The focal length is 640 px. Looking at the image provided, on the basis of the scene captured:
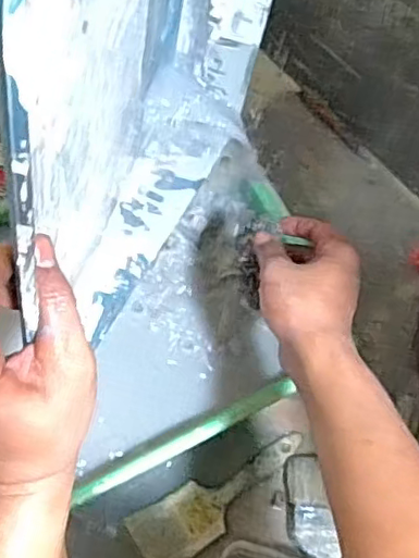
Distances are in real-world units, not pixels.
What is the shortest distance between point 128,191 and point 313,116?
41.6cm

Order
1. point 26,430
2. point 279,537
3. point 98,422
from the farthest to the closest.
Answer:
point 279,537 > point 98,422 > point 26,430

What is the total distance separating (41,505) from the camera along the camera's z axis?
325 millimetres

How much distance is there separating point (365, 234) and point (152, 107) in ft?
1.185

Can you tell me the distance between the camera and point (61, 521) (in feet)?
1.084

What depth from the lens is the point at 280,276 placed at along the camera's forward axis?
1.577ft

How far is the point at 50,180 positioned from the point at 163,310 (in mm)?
357

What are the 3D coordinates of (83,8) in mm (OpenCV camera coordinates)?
(-59, -124, 296)

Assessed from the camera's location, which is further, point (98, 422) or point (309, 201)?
point (309, 201)

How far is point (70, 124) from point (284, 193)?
528 mm

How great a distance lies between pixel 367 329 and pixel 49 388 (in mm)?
542

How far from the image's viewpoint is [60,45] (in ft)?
0.918

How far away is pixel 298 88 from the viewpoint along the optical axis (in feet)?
2.830

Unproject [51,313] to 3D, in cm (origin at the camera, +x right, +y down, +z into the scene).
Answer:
(-7.6, 1.7, 30.4)

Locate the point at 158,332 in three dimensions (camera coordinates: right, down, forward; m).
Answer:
(-0.053, 0.054, 0.648)

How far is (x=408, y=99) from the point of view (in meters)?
0.763

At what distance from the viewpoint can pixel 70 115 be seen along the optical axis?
0.317 meters

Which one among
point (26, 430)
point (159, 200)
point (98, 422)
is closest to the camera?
point (26, 430)

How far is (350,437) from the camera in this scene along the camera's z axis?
1.324 ft

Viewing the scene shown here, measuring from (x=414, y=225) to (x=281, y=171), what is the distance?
177 millimetres

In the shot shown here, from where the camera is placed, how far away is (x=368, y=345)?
772mm

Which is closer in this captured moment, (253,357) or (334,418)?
(334,418)

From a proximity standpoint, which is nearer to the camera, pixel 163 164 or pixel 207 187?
pixel 163 164
